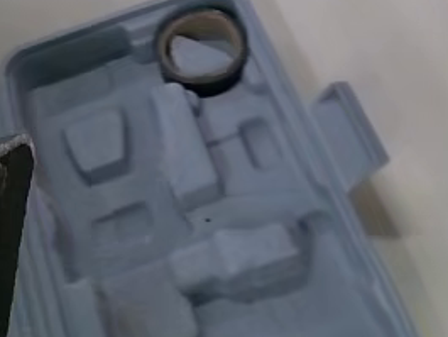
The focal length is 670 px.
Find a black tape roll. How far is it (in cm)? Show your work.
Location: (202, 24)
Endpoints: (156, 52), (247, 52)
Size in the image = 247 − 156 = 91 px
True size ≈ 4.2 cm
Depth = focal length × true size / size in the image = 670 × 4.2 / 91 = 30.9 cm
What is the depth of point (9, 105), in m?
0.296
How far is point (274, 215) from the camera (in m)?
0.267
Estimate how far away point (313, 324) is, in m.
0.249
